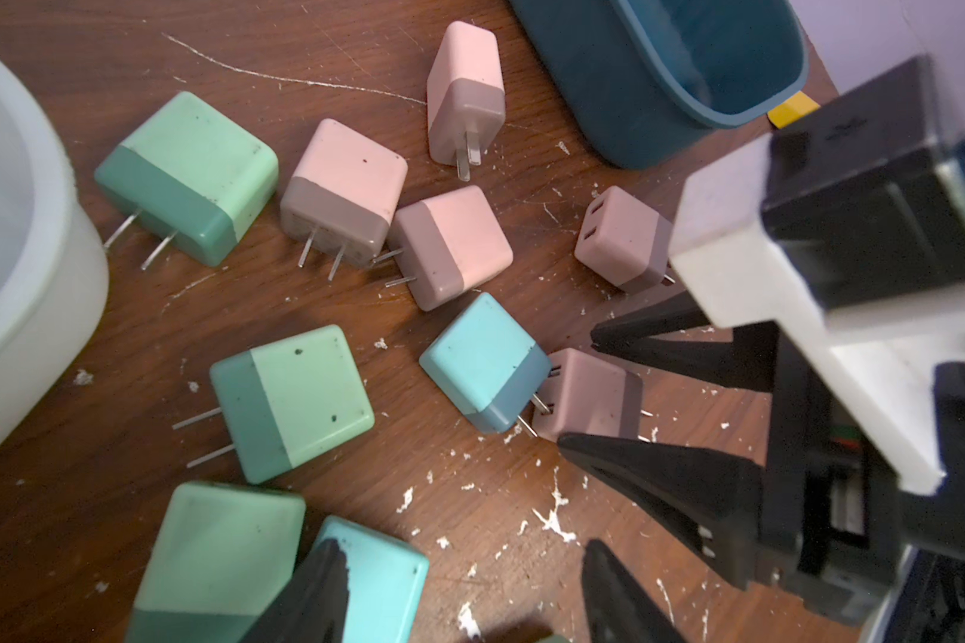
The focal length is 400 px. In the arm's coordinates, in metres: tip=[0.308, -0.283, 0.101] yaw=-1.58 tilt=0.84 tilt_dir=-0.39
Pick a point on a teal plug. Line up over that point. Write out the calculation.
Teal plug: at (381, 575)
Spot straight below the gripper: (382, 506)
Offset right in the picture: about -0.005 m
Offset up in the picture: about -0.018 m
Picture right, in the arm's axes = (cos(yaw), sin(yaw)) = (cos(-1.58), sin(-1.58)) = (-0.009, -1.000)
Picture up, in the arm's axes = (-sin(yaw), cos(yaw)) = (1.000, -0.009)
Move = offset right * picture right + offset up * picture up = -0.005 * (-0.009, -1.000) + (-0.018) * (1.000, -0.009) = (-0.018, 0.005) m
New position = tip + move = (0.308, -0.283) + (-0.018, 0.005) = (0.290, -0.278) m
Distance to move = sqrt((-0.018)^2 + 0.005^2) = 0.019 m
Lined up before the move (within 0.02 m)? 0.019 < 0.02, so yes
